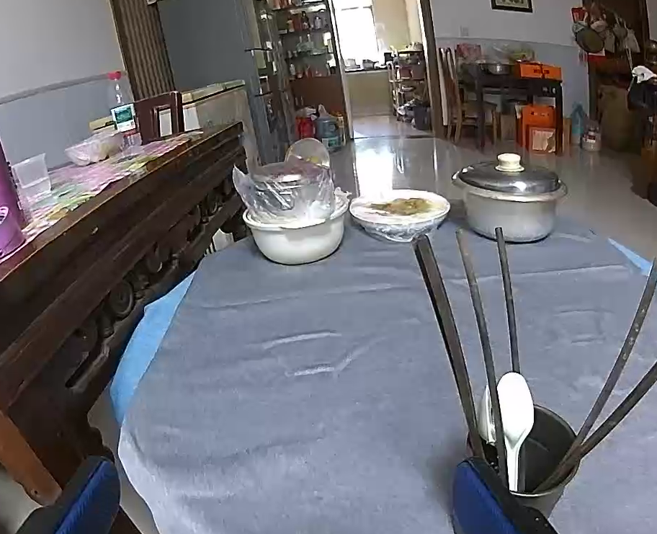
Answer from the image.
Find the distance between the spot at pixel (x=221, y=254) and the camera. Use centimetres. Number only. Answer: 82.6
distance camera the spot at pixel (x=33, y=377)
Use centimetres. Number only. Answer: 39.0
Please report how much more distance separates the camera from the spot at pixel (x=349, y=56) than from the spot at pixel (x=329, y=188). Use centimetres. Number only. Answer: 405.4
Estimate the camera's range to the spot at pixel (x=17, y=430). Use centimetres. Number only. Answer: 35.6
